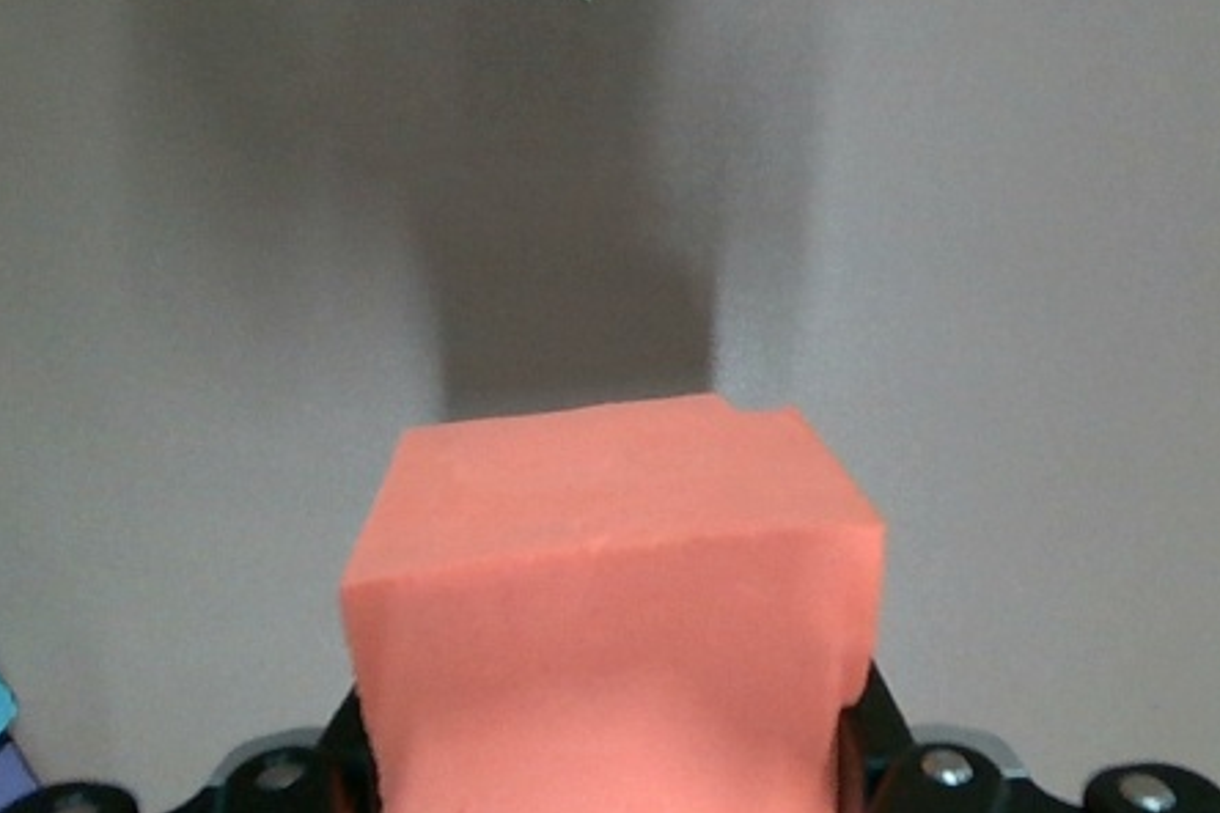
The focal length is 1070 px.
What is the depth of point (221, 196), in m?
0.226
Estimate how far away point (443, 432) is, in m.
0.169
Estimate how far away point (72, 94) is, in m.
0.219
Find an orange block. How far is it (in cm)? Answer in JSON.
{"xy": [611, 605], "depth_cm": 12.0}
